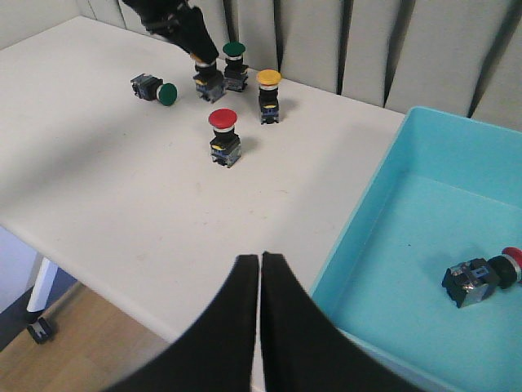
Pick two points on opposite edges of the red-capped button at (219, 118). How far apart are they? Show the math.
Actual size: about 3.7 cm
Endpoints: (209, 118), (236, 118)
Size in pixels = 236 - 209 = 27 px
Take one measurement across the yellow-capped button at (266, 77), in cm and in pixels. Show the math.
Actual size: about 3.6 cm
Endpoints: (257, 77), (280, 77)
Size in pixels = 280 - 257 = 23 px
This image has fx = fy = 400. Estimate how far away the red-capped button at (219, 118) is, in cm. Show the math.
Depth = focal length * actual size / size in pixels = 400 * 3.7 / 27 = 54.8 cm
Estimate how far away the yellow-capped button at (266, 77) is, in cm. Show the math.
Depth = focal length * actual size / size in pixels = 400 * 3.6 / 23 = 62.6 cm
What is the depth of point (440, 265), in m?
0.45
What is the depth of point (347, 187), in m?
0.55
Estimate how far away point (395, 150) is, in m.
0.47
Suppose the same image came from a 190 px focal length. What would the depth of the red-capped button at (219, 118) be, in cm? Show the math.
Depth = focal length * actual size / size in pixels = 190 * 3.7 / 27 = 26.0 cm
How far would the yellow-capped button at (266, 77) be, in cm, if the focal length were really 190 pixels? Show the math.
Depth = focal length * actual size / size in pixels = 190 * 3.6 / 23 = 29.7 cm
